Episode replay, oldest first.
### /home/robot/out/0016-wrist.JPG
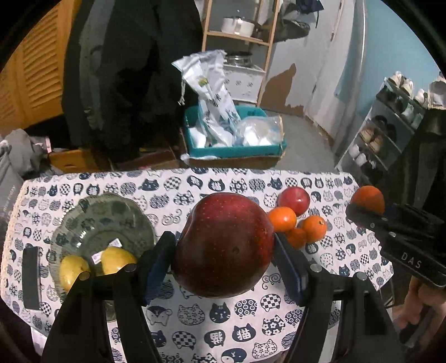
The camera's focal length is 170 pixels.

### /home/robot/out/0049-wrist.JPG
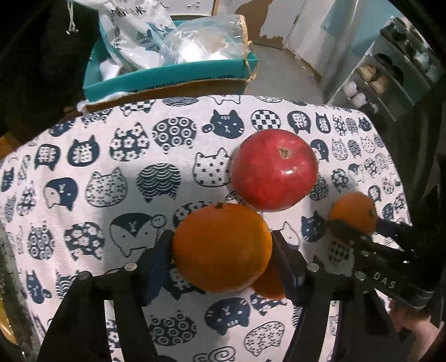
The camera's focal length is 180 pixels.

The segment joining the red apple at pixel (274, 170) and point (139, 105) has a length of 147mm.
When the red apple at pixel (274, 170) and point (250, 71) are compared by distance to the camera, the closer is the red apple at pixel (274, 170).
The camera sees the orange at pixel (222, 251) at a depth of 82mm.
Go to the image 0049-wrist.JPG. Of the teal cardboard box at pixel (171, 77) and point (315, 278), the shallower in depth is point (315, 278).
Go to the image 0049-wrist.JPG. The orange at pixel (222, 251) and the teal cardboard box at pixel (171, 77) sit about 297mm from each other.
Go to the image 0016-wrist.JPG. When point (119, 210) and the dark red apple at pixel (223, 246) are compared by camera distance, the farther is point (119, 210).
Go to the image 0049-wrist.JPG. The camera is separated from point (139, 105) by 154mm.
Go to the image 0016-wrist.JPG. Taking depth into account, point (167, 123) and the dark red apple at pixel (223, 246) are 605mm apart.
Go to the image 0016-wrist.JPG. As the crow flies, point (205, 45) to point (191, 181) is 582mm.
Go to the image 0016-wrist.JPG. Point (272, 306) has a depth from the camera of 242mm.
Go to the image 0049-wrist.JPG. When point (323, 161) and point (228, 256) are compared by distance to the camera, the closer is point (228, 256).
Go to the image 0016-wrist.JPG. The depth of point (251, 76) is 618mm.
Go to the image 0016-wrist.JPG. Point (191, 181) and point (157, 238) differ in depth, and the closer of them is point (157, 238).
